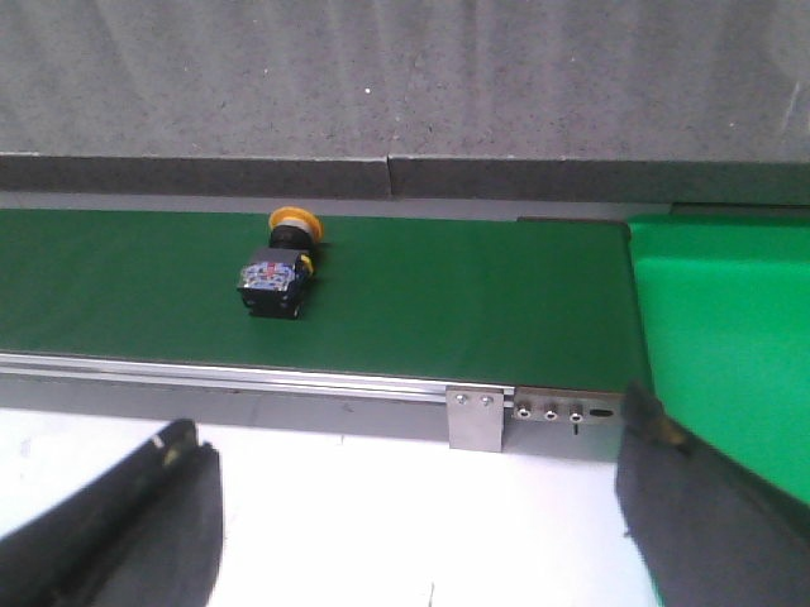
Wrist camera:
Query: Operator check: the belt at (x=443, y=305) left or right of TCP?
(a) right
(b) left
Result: a
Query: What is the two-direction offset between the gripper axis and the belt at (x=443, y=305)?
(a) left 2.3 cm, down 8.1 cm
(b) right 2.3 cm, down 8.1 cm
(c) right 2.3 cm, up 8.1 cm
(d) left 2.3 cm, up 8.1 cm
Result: b
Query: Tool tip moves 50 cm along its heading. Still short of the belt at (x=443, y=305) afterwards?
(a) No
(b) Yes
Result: a
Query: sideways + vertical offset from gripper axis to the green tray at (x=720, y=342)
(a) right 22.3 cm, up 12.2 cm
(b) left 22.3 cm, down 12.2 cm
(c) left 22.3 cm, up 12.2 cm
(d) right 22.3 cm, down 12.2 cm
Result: d
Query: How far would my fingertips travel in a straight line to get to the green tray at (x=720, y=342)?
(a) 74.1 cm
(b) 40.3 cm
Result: b
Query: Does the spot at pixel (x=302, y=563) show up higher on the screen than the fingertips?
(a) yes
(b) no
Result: b
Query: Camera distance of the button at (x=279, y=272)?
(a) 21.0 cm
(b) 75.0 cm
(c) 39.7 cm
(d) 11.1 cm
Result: c
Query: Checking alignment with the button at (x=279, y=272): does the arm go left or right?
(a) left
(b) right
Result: a
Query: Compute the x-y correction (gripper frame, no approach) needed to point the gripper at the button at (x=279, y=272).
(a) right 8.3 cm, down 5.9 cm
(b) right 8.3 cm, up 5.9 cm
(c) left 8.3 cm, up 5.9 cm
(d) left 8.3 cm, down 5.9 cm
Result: d
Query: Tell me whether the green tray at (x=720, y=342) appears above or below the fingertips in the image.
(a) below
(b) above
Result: b
